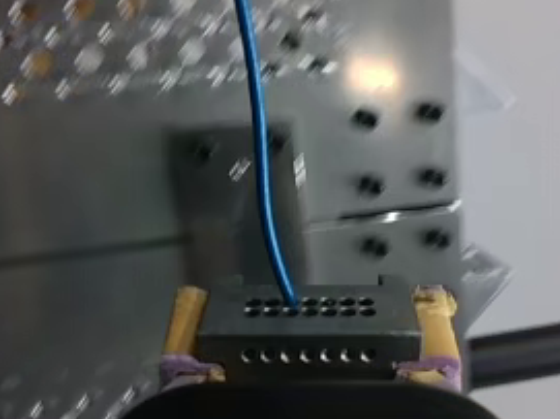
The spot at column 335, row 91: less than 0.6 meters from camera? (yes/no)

Yes

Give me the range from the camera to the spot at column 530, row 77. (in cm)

28.7 centimeters

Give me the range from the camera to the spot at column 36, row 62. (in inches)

9.5 inches

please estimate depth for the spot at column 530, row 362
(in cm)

32.0 centimeters

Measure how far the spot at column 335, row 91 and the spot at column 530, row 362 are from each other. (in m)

0.177 meters

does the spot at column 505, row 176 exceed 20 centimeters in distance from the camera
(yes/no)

Yes

